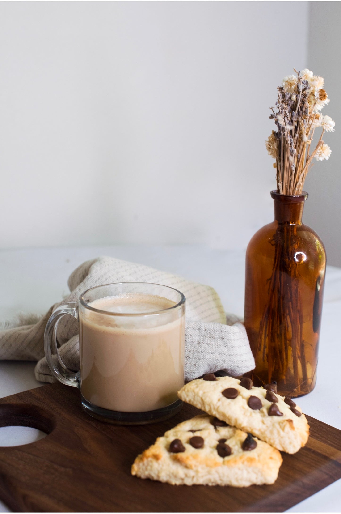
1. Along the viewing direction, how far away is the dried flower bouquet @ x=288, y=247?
0.667 m.
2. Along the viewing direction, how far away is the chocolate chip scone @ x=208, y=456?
0.537 m.
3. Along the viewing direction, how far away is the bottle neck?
0.671 m.
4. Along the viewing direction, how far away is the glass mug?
0.599 m.
